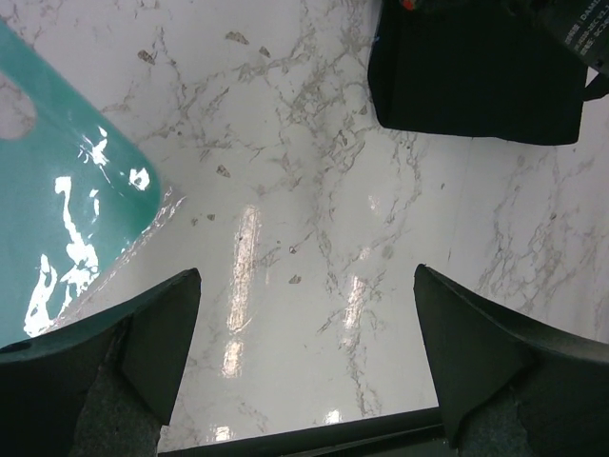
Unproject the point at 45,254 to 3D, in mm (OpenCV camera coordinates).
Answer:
(-162, 15, 226)

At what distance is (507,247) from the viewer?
41.7cm

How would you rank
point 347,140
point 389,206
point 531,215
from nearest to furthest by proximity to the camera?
1. point 347,140
2. point 389,206
3. point 531,215

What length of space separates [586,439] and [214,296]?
0.247 metres

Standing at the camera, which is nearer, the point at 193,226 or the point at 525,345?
the point at 525,345

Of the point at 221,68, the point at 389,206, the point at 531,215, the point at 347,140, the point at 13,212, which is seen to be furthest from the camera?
the point at 531,215

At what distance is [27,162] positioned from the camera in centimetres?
21.5

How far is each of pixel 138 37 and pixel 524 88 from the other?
1.050ft

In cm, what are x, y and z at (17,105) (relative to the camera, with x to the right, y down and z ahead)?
(-16.6, -7.1, 20.9)

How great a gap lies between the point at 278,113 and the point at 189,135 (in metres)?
0.067

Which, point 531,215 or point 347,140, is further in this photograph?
point 531,215

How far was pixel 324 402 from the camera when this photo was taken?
0.340 m

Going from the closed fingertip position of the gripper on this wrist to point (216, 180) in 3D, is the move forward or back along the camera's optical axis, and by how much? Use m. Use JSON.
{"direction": "forward", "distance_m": 0.115}

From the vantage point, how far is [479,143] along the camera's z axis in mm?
371

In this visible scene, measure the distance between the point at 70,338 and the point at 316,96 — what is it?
0.249 m

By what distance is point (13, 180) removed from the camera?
21.4 centimetres

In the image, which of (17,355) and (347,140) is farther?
(347,140)

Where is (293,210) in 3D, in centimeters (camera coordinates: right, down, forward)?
(-1.3, -1.5, 29.5)

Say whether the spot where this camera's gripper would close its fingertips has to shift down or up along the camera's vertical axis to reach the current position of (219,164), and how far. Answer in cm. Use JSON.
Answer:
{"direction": "up", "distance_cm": 6.5}

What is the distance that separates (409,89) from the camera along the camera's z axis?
0.943 feet

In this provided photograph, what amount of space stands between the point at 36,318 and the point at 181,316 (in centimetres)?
16.5

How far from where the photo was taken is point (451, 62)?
294 mm

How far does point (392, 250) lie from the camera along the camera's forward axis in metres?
0.345

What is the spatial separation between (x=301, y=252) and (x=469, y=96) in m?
0.191

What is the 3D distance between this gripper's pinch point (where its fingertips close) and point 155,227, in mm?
147

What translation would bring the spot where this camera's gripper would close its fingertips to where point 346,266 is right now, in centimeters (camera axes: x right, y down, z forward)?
(3.4, 1.3, 17.7)

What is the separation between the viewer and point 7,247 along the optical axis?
21.8cm
